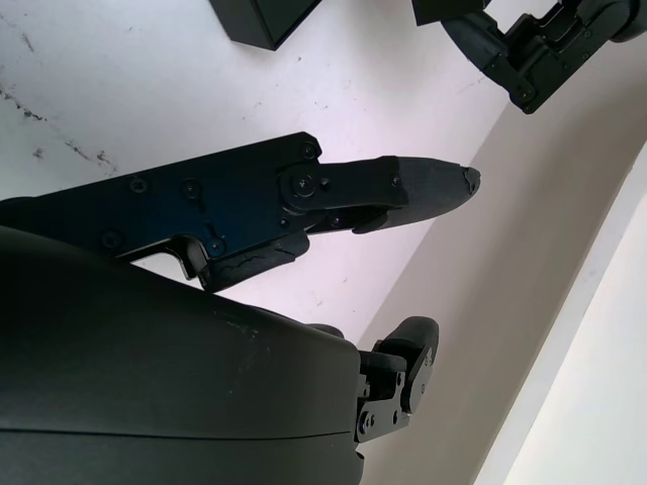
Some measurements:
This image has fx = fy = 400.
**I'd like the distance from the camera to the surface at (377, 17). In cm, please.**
36.1

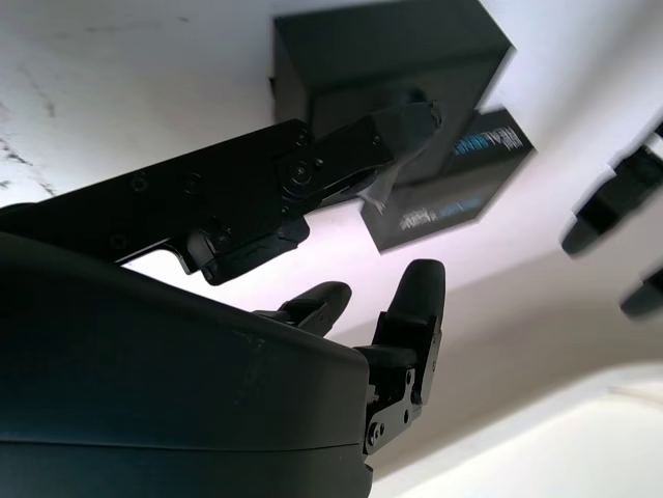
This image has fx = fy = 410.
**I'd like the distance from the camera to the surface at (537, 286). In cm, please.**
118.1

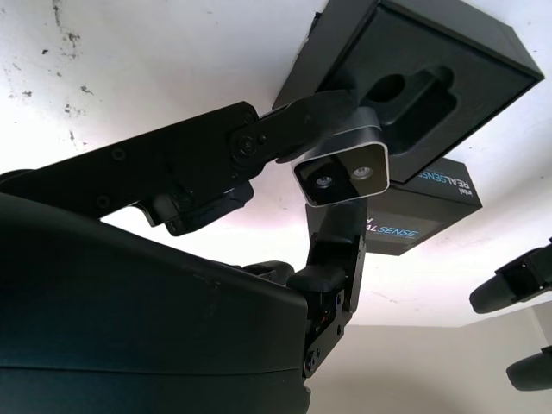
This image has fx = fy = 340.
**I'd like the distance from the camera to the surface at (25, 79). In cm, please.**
17.2

